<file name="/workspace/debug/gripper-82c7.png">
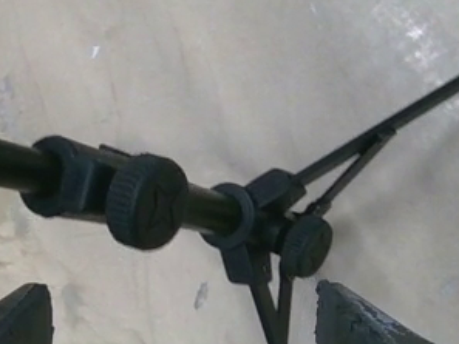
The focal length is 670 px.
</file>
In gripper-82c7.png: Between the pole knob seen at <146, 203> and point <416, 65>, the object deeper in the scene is point <416, 65>.
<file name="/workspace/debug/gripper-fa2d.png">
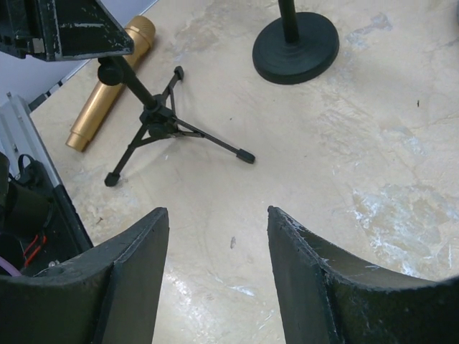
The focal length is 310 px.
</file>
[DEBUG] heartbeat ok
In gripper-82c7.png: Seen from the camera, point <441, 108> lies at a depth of 10.7 inches.
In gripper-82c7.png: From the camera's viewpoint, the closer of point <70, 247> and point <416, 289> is point <416, 289>.
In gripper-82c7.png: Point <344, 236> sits 11.1 inches from the camera.
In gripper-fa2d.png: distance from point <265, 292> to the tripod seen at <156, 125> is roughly 8.5 inches
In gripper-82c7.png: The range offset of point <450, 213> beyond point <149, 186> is 4.6 inches.
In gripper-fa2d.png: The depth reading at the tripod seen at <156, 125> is 14.2 inches.
